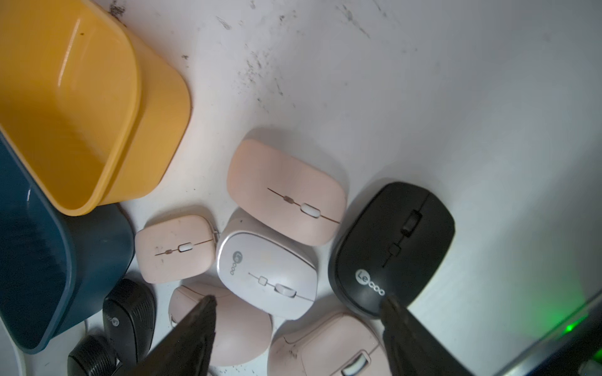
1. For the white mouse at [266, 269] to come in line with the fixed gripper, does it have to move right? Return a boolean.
true
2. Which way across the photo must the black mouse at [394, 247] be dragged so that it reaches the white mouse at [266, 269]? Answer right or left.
left
